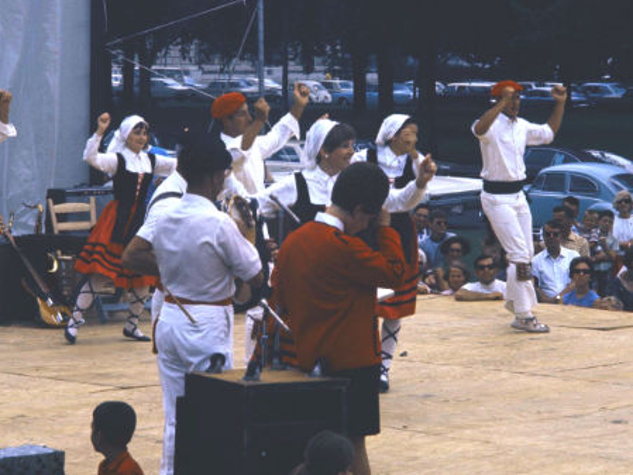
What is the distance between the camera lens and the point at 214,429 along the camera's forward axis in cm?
566

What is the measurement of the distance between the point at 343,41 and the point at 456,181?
20.0m

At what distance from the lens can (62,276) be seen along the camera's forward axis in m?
12.6

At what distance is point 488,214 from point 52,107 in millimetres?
5035

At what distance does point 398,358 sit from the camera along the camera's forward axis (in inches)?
415

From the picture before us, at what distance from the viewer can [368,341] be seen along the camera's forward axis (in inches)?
239

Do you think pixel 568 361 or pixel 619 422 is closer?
pixel 619 422

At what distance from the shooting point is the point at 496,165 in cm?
1135

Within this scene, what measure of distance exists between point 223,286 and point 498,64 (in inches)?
1668

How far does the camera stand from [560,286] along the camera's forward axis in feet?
45.6

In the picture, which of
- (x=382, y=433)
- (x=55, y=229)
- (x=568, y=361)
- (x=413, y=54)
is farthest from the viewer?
(x=413, y=54)

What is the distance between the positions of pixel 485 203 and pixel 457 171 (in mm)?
21975

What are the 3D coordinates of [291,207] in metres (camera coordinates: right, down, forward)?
(-0.15, -0.18, 8.56)

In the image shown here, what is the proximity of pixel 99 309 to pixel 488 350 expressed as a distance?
3.66 meters

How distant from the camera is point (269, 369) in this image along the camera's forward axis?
19.8 feet

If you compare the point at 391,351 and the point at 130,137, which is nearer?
the point at 391,351

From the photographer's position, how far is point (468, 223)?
2511 cm

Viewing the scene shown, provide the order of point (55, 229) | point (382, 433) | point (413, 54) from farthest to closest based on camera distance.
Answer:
point (413, 54) > point (55, 229) > point (382, 433)

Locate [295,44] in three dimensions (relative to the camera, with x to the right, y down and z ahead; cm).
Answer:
(-65, -591, 4387)

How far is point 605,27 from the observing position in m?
37.6

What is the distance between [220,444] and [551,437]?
2.93m

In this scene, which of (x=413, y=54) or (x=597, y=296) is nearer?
(x=597, y=296)

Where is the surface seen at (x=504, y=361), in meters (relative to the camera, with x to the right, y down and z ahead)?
(1.36, 0.90, 10.46)
